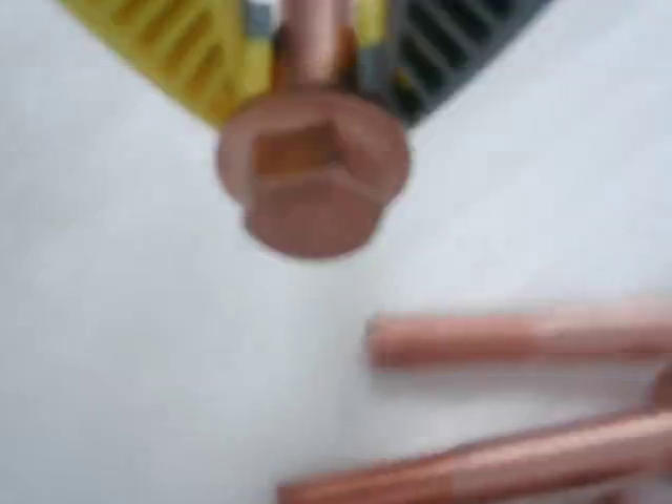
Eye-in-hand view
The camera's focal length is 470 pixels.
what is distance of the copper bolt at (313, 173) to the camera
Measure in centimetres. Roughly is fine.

7 centimetres.

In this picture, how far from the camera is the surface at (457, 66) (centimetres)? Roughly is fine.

7 centimetres.

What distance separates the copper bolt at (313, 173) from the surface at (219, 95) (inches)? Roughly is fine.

1 inch.

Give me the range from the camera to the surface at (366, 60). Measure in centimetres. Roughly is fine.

8 centimetres.

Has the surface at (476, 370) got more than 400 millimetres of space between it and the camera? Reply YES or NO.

NO.

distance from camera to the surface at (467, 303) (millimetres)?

196 millimetres.

